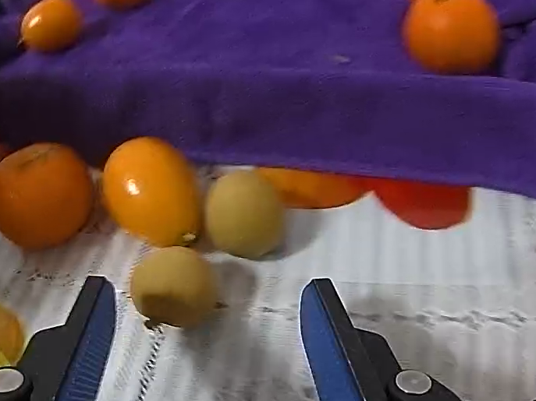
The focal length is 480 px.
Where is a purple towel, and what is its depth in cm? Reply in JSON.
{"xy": [275, 43], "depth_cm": 23.5}
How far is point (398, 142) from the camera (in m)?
0.159
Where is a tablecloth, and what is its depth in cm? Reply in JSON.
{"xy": [431, 338], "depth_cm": 12.5}
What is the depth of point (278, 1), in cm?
26.5
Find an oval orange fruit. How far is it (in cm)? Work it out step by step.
Position in the image: (153, 190)
Opposite edges: (100, 192), (202, 192)
Size in pixels = 202 - 100 = 102 px
Actual size ~ 3.5 cm
Depth = focal length * actual size / size in pixels = 480 * 3.5 / 102 = 16.5 cm
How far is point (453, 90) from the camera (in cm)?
14.3
